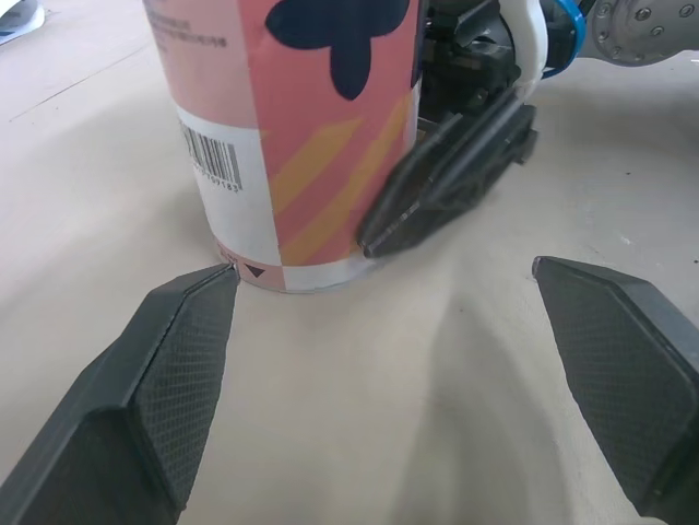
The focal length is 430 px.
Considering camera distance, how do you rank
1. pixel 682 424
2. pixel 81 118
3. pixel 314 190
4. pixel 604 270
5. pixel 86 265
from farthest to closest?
pixel 81 118, pixel 86 265, pixel 314 190, pixel 604 270, pixel 682 424

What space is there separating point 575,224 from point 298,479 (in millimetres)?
135

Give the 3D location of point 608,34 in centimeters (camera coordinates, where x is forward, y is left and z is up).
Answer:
(19.8, -12.0, 10.7)

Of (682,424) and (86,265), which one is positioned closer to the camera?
(682,424)

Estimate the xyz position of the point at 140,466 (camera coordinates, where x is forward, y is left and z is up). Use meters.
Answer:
(0.061, 0.030, -0.029)

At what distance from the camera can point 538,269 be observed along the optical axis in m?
0.103

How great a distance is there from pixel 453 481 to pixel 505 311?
0.058 metres

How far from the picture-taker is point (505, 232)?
6.48 inches

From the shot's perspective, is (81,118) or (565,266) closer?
(565,266)

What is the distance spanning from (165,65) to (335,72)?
1.59 inches

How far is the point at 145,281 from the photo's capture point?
0.146m

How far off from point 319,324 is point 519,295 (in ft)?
0.218

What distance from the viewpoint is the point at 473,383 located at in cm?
11.8

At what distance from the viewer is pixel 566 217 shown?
0.168 meters

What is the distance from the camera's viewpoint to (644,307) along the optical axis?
6.8 cm

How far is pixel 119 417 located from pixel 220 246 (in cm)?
8.6

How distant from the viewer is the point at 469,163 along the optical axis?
12.4 centimetres

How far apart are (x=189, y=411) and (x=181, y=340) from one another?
12mm

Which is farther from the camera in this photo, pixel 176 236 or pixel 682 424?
pixel 176 236

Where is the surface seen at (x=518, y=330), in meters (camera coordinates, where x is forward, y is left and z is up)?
(0.131, -0.051, -0.021)

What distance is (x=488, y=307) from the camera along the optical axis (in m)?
0.138

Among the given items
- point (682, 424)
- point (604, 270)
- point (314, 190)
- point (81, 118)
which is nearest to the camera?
point (682, 424)

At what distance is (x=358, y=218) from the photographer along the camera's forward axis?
0.121 m
